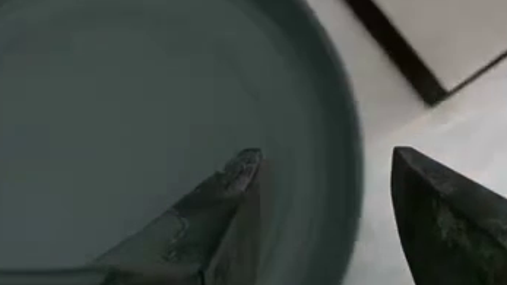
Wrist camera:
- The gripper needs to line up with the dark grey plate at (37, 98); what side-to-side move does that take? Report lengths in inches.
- left: 4.5 in
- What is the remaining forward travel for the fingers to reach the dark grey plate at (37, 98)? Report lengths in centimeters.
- roughly 8.7 cm
